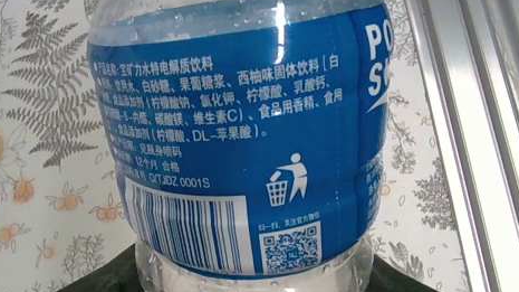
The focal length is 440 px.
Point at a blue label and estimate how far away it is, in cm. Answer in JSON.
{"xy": [247, 135], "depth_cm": 7.0}
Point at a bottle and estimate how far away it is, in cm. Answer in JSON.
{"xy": [239, 47], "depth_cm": 6.6}
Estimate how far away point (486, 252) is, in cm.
30.3
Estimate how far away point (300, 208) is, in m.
0.076
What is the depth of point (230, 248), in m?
0.078
